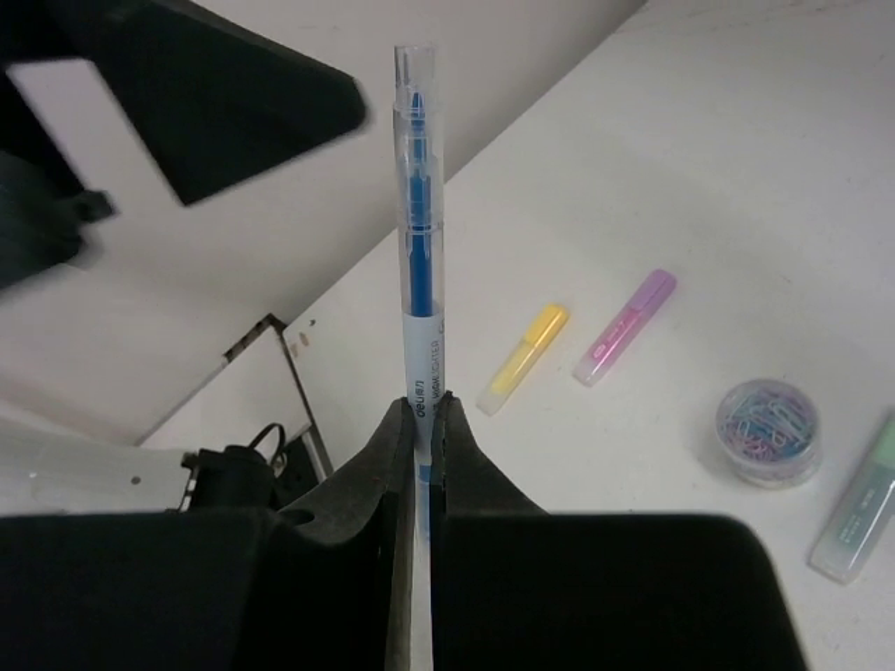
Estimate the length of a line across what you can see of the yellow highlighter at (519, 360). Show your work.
Physical size ≈ 12.0 cm
Opposite edges: (482, 409), (563, 305)
Size in the image = √((563 - 482)² + (409 - 305)²) = 132 px
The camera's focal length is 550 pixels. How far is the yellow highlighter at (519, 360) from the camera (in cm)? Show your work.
Depth = focal length · physical size / size in the image = 550 · 12.0 / 132 = 50.0 cm
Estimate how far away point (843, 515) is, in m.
0.33
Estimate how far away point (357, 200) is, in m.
0.71
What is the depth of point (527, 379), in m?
0.50
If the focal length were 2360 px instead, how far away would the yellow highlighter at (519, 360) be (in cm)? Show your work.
Depth = focal length · physical size / size in the image = 2360 · 12.0 / 132 = 214.5 cm
